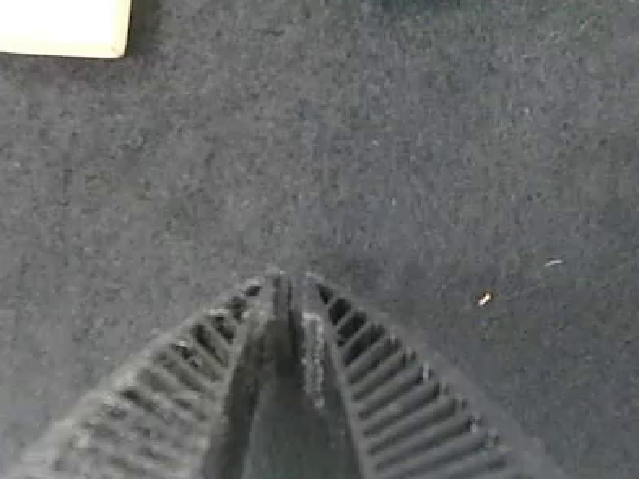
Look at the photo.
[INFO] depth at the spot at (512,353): 144 millimeters
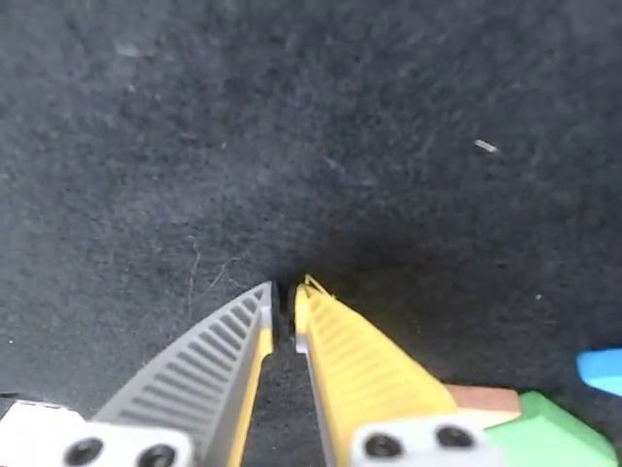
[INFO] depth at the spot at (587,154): 68 millimeters
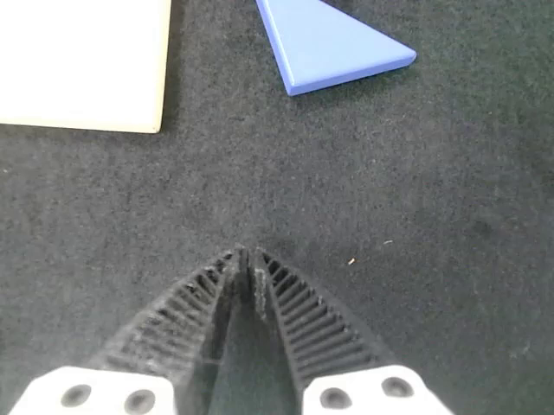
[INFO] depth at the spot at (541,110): 150 millimeters
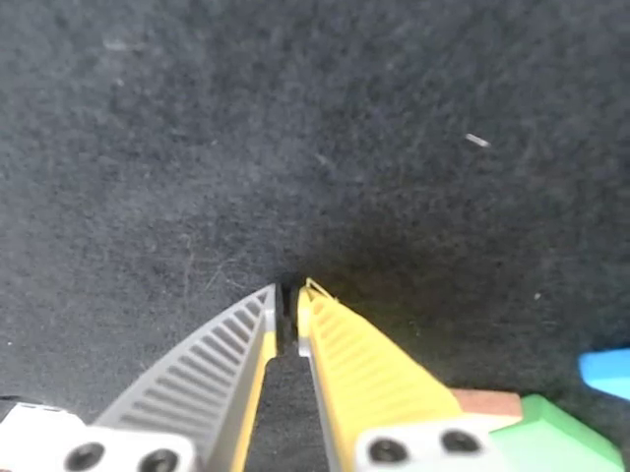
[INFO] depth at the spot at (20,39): 75 millimeters
